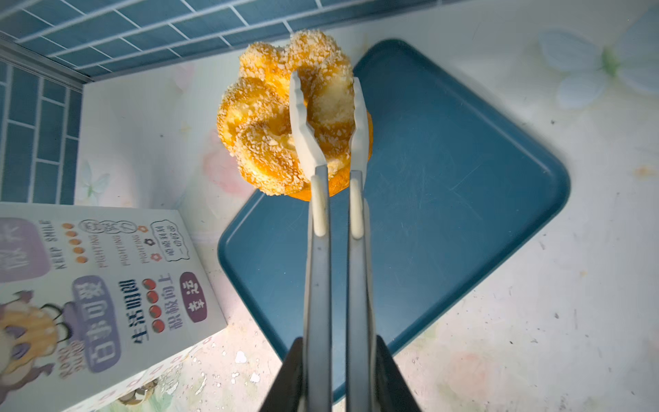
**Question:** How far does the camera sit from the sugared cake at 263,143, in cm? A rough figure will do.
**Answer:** roughly 17cm

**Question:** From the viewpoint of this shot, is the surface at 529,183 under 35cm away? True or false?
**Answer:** true

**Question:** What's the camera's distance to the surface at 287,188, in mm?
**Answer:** roughly 174mm

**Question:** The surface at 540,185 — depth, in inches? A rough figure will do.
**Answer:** roughly 9in

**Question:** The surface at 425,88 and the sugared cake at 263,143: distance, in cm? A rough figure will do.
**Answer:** roughly 22cm

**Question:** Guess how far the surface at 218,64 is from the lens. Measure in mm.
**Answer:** roughly 397mm

